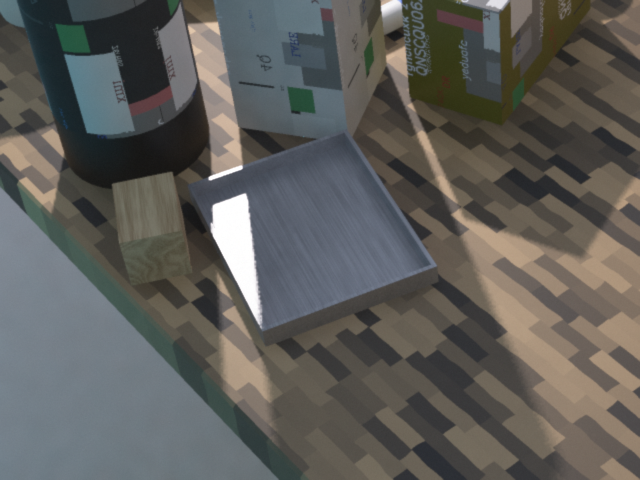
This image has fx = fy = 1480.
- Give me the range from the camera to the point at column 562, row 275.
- 30.5 inches
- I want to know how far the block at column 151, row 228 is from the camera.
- 31.0 inches
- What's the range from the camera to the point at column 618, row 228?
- 31.3 inches
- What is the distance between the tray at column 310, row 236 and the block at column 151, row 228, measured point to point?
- 3.5 inches
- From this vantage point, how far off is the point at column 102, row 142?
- 32.9 inches
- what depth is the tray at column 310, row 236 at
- 32.0 inches
